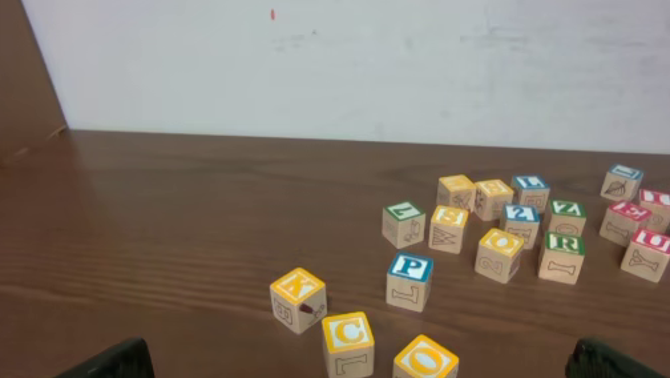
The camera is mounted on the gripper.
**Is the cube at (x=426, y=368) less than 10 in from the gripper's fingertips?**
Yes

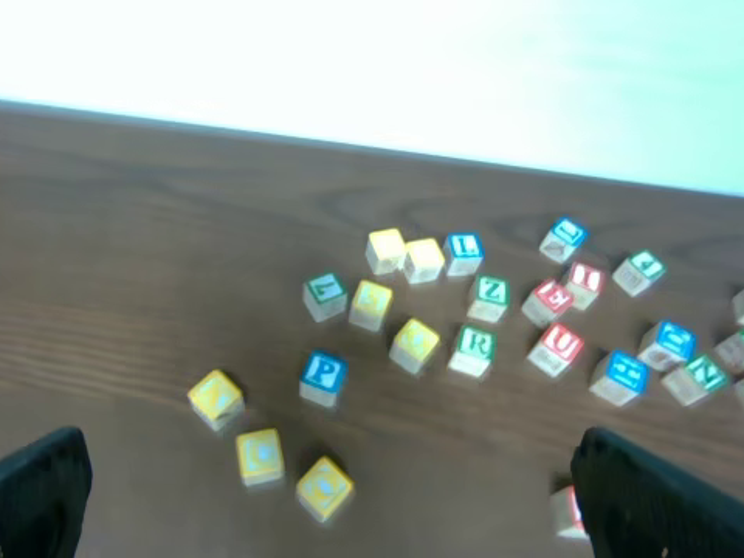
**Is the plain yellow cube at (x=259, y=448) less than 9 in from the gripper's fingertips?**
No

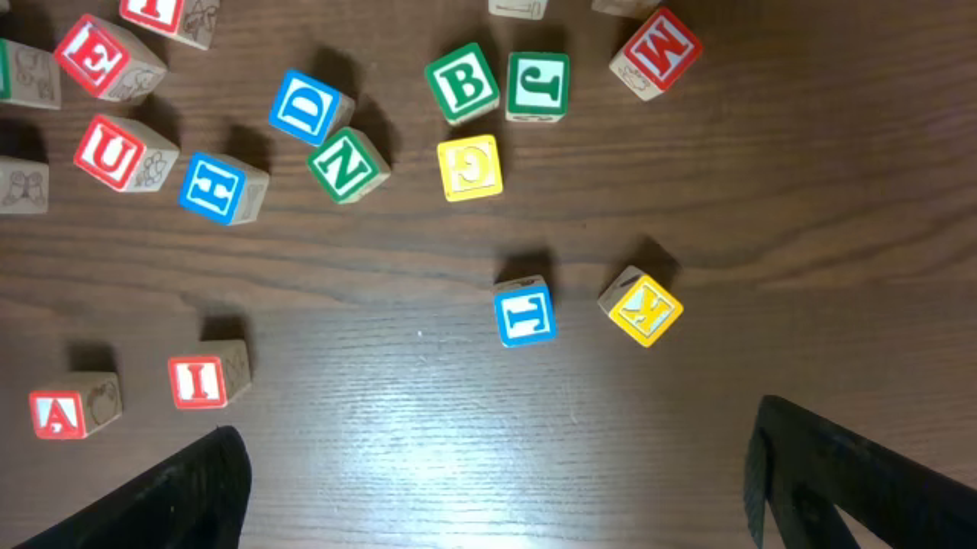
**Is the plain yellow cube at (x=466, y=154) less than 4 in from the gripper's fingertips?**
No

